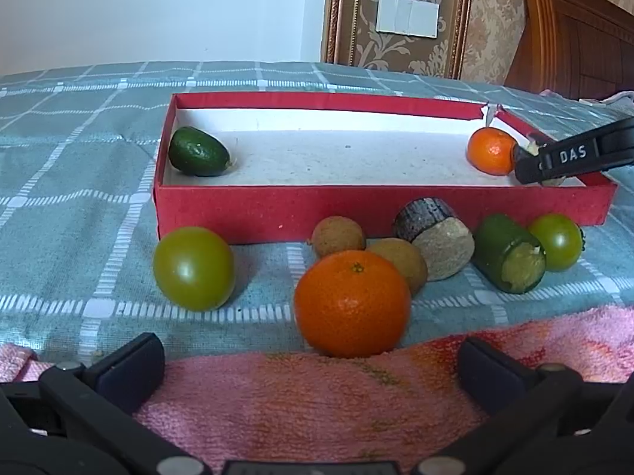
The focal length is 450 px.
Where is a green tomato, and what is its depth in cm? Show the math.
Location: (192, 260)
Edge pixels: (191, 226), (195, 310)
Span in pixels = sqrt((195 - 191)**2 + (310 - 226)**2) = 84 px
True span ~ 3.4 cm
Distance from the camera = focal length * true span / span in pixels = 450 * 3.4 / 84 = 18.2 cm
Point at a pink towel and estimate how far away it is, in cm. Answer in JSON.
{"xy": [398, 405], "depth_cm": 12.7}
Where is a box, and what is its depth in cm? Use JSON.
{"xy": [311, 157], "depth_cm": 33.4}
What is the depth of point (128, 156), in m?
0.318
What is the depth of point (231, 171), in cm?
30.3
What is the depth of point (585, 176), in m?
0.309
